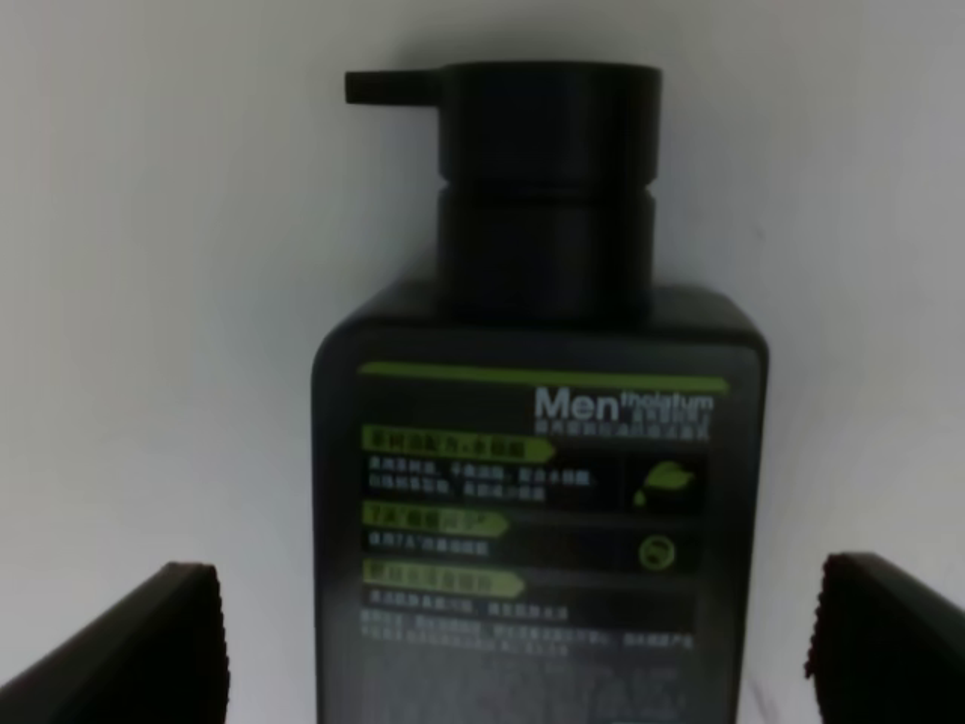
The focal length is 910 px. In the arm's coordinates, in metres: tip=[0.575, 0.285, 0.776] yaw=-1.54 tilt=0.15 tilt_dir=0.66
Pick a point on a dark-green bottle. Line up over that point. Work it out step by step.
Dark-green bottle: at (534, 498)
Spot straight below the gripper: (518, 567)
Error right in the picture ≈ 0.002 m
Error up in the picture ≈ 0.011 m
Picture right, in the arm's axes = (cos(yaw), sin(yaw)) = (cos(-1.54), sin(-1.54)) = (0.031, -1.000)
Picture up, in the arm's axes = (-sin(yaw), cos(yaw)) = (1.000, 0.031)
Move = error right × picture right + error up × picture up = 0.002 × (0.031, -1.000) + 0.011 × (1.000, 0.031) = (0.011, -0.002) m
Target = tip + move = (0.575, 0.285) + (0.011, -0.002) = (0.586, 0.283) m
Length of the move = √(0.011² + (-0.002)²) = 0.011 m
Lined up before moving (within 0.02 m)? 0.011 < 0.02, so yes
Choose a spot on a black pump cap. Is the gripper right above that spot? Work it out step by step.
Black pump cap: at (546, 183)
Spot straight below the gripper: (518, 567)
Error right in the picture ≈ 0.004 m
Error up in the picture ≈ 0.053 m
Picture right, in the arm's axes = (cos(yaw), sin(yaw)) = (cos(-1.54), sin(-1.54)) = (0.031, -1.000)
Picture up, in the arm's axes = (-sin(yaw), cos(yaw)) = (1.000, 0.031)
Move = error right × picture right + error up × picture up = 0.004 × (0.031, -1.000) + 0.053 × (1.000, 0.031) = (0.053, -0.002) m
Target = tip + move = (0.575, 0.285) + (0.053, -0.002) = (0.628, 0.283) m
Length of the move = √(0.053² + (-0.002)²) = 0.053 m
Lined up (within 0.02 m)? 0.053 ≥ 0.02, so no
